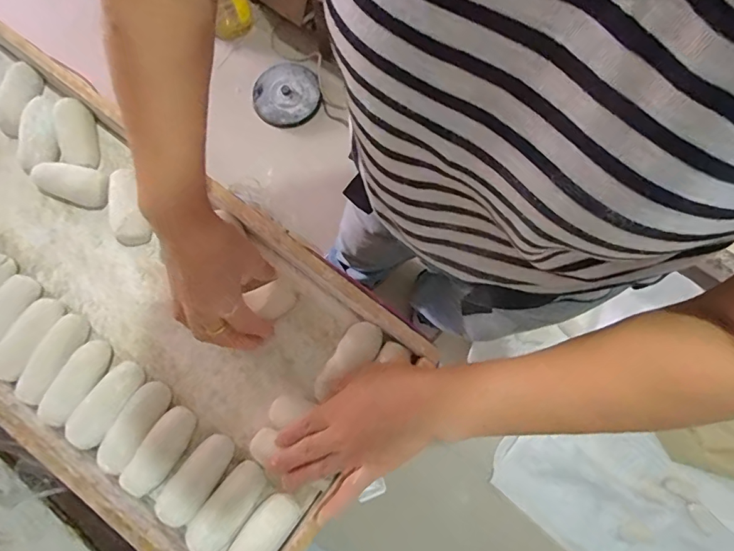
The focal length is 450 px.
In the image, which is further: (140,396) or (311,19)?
(311,19)

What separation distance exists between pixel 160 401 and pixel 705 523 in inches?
51.75

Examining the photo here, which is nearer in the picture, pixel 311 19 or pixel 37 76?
pixel 37 76

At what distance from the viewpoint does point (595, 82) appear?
0.18 meters

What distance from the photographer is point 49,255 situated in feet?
1.65

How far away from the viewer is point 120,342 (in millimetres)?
479

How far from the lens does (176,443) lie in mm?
442

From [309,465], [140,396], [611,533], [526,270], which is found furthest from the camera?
[611,533]

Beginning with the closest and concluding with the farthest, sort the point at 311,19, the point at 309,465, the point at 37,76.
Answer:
the point at 309,465 → the point at 37,76 → the point at 311,19

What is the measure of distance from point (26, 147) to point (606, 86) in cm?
57.0

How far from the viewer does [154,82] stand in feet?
1.03

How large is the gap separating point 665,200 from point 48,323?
1.745 ft

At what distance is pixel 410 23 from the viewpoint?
0.21 metres

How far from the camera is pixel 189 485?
16.73 inches

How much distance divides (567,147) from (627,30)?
0.05m

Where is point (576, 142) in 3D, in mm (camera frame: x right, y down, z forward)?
(93, -59, 201)

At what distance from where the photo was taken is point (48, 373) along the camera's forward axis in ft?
1.46

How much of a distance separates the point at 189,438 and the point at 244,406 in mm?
59

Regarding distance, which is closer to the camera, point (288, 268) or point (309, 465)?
point (309, 465)

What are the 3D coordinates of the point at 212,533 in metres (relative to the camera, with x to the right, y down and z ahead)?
(-0.139, 0.233, 0.409)

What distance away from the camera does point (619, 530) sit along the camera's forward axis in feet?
3.65

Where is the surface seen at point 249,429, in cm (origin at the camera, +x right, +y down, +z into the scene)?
(-11.9, 15.7, 46.3)

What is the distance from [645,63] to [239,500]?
0.45 m
